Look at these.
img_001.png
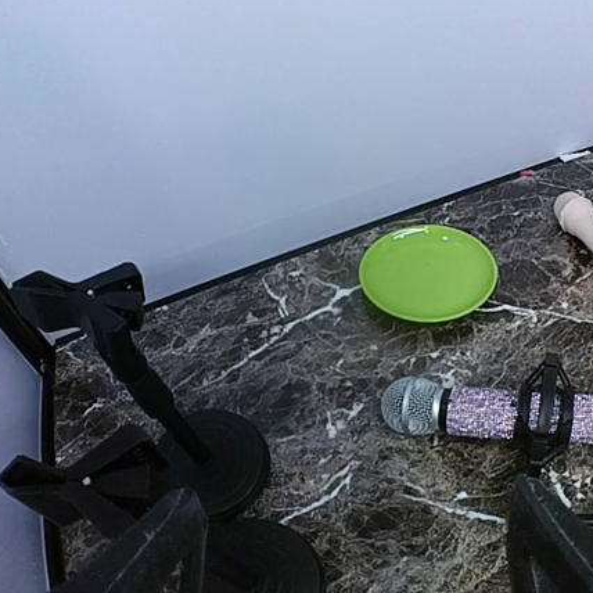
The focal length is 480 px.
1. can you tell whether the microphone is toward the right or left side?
Right
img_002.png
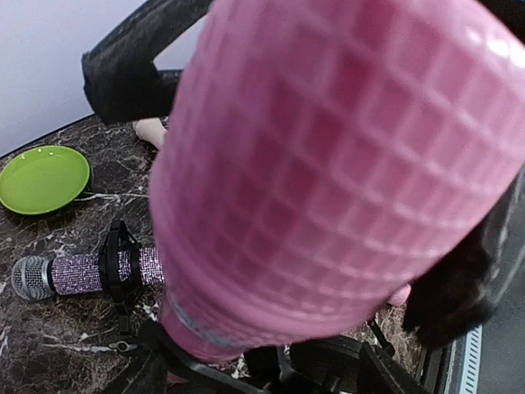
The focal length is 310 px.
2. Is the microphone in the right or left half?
Left
